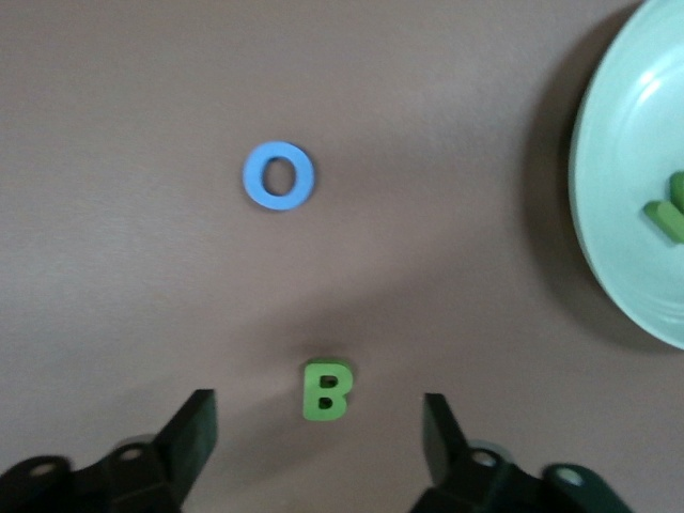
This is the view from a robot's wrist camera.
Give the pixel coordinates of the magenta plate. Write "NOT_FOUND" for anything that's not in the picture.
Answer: NOT_FOUND
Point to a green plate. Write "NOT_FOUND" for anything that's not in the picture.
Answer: [620, 182]
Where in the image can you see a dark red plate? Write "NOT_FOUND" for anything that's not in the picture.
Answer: NOT_FOUND
